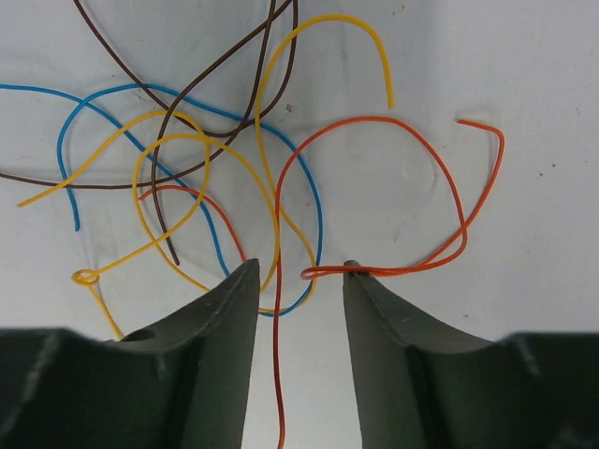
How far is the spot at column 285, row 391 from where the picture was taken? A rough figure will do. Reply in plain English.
The depth is 23 centimeters.
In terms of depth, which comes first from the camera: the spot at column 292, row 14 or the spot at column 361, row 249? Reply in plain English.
That would be the spot at column 292, row 14.
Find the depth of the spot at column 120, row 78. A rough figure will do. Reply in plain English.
Looks like 17 centimeters.
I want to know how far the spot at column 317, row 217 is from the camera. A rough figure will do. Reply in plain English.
About 19 centimeters from the camera.
